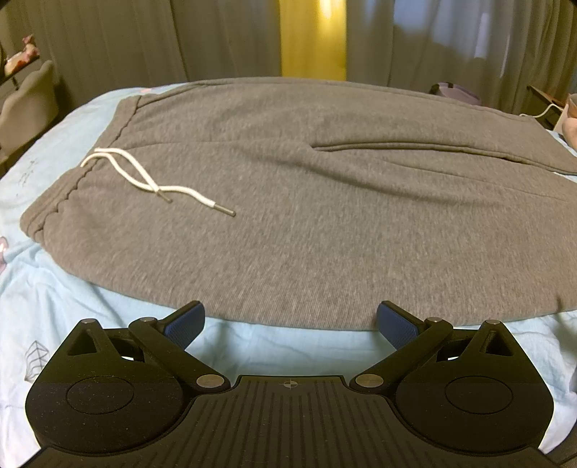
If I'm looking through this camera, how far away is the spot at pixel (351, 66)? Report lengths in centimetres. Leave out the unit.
100.7
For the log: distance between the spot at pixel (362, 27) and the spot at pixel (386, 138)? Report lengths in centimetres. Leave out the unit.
97.5
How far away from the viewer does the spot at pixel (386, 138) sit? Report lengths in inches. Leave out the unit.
11.5
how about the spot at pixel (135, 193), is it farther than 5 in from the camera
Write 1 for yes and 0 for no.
1
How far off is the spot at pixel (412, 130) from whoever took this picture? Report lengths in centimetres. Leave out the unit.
30.0
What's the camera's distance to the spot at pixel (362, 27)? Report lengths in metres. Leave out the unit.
0.862
